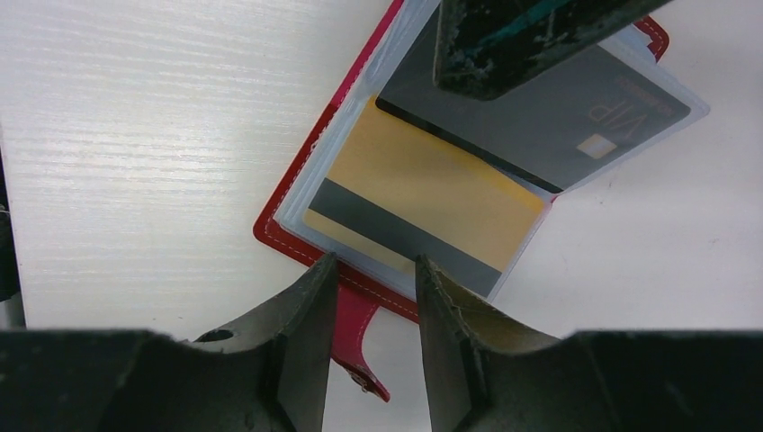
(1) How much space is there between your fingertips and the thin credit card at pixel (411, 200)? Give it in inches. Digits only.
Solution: 1.1
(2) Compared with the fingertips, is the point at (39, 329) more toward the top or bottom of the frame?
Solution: bottom
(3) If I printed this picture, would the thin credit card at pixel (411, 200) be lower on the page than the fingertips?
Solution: no
